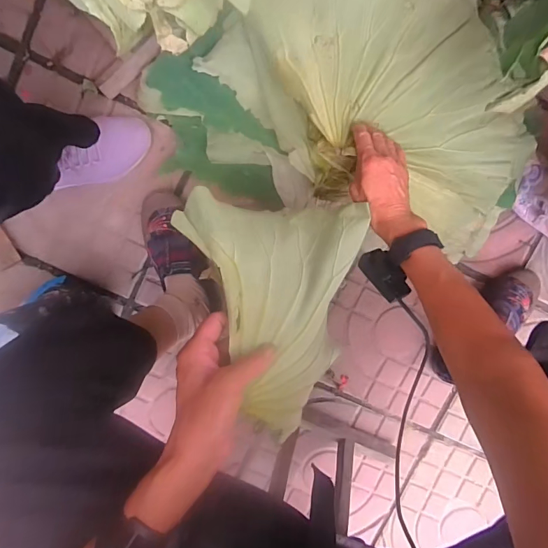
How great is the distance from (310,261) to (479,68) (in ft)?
1.369

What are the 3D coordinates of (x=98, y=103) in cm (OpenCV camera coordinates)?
(-28.5, -27.8, 67.1)

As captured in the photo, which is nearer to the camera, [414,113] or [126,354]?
[126,354]

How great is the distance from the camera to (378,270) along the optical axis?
0.499 m

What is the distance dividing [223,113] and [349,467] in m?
0.623

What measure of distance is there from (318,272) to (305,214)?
117 mm

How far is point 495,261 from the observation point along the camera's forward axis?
74.1cm

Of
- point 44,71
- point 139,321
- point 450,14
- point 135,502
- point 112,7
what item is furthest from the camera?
point 44,71

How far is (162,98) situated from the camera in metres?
0.650

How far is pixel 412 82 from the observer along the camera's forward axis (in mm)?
607

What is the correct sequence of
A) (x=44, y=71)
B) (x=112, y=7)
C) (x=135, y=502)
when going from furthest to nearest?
(x=44, y=71)
(x=112, y=7)
(x=135, y=502)

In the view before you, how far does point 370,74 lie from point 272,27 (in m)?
0.152

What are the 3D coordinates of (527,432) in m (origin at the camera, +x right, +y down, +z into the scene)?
(0.191, 0.119, 0.311)

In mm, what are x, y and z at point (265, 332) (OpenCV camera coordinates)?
(-8, 55, 386)

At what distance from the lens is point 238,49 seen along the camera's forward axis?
2.057ft

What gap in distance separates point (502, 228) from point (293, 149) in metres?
0.413

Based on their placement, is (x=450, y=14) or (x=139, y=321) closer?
(x=139, y=321)

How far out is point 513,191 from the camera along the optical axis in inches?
26.56

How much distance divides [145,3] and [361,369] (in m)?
0.632

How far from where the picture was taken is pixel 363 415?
0.760 metres

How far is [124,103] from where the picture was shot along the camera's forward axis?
2.221 feet

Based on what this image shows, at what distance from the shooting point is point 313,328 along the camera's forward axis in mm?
427

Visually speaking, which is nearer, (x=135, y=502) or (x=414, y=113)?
(x=135, y=502)
